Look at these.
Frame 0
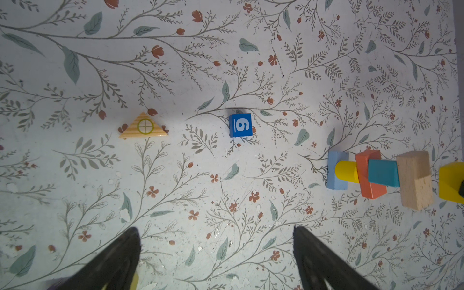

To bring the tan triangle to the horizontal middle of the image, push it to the right.
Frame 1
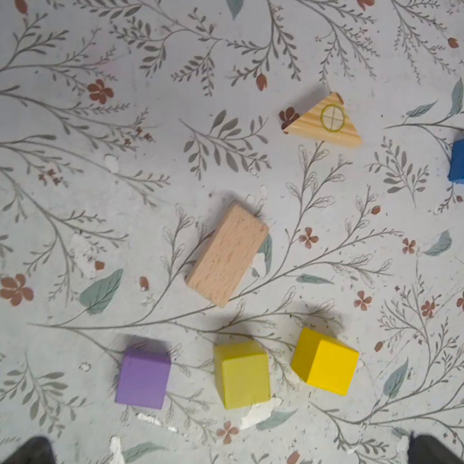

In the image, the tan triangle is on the right.
